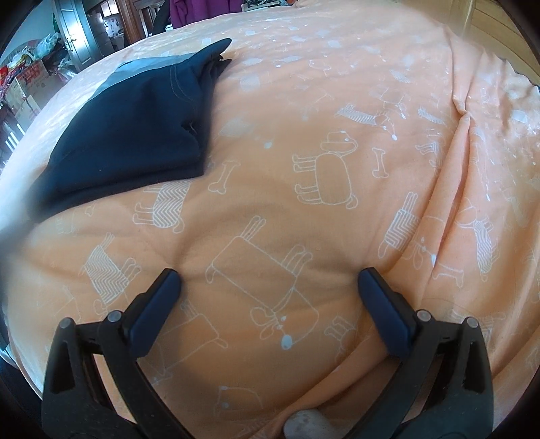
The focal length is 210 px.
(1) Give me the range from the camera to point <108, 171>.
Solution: 11.8 cm.
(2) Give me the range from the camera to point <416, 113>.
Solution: 15.2 cm.
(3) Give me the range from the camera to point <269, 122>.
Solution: 15.1 cm.
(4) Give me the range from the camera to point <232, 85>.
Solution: 19.1 cm.
